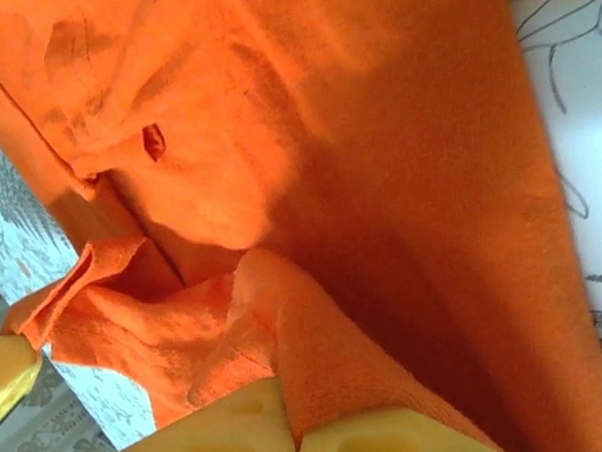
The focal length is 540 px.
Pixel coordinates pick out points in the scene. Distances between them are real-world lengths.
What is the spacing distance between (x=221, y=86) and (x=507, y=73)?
0.07 m

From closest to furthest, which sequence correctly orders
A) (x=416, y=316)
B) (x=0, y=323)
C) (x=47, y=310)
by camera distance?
(x=416, y=316)
(x=47, y=310)
(x=0, y=323)

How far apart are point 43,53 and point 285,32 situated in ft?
0.36

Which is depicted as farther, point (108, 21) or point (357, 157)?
point (108, 21)

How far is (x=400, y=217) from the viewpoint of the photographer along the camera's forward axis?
0.12m

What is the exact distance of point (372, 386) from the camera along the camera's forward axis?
0.08 meters

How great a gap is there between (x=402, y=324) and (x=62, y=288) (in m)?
0.15

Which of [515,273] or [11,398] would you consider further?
[11,398]

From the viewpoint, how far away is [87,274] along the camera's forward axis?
0.698 feet

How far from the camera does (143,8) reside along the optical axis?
0.13 m

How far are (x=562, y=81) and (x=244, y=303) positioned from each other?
0.09m

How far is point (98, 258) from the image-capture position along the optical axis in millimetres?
209

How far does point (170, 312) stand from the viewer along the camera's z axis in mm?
201

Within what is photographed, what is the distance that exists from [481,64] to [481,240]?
0.120 feet

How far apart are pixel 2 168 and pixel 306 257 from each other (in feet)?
0.82

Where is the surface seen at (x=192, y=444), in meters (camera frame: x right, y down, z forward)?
(-0.014, 0.028, 0.071)

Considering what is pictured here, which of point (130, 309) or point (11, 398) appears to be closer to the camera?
point (130, 309)

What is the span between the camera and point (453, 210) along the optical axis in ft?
0.36

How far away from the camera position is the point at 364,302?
14.9 cm

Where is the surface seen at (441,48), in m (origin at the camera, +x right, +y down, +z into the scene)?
(0.025, -0.032, 0.095)

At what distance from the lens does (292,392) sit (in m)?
0.08

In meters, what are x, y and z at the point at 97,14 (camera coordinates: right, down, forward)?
(-0.056, -0.058, 0.143)

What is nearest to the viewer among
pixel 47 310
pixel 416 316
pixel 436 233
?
pixel 436 233
